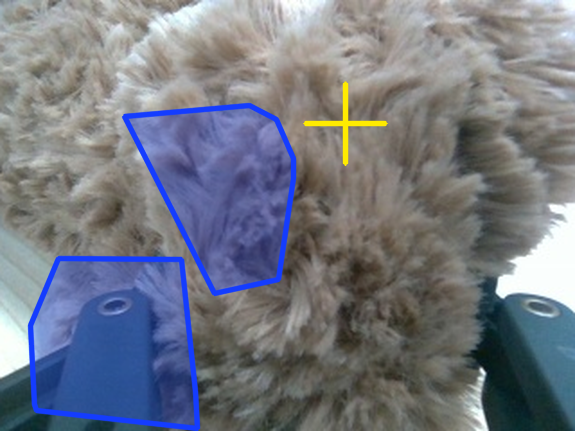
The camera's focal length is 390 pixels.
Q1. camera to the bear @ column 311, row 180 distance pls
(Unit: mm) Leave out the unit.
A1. 66

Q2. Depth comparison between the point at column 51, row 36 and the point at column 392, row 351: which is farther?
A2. point at column 51, row 36

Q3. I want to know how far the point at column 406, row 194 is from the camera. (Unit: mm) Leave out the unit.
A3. 67

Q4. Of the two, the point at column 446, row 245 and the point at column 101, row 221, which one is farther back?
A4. point at column 101, row 221

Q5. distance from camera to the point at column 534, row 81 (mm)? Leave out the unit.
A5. 69

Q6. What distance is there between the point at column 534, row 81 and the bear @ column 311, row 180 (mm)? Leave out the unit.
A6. 43

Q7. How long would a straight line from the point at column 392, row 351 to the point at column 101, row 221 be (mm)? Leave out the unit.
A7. 70

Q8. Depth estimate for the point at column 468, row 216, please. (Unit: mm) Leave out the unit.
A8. 69

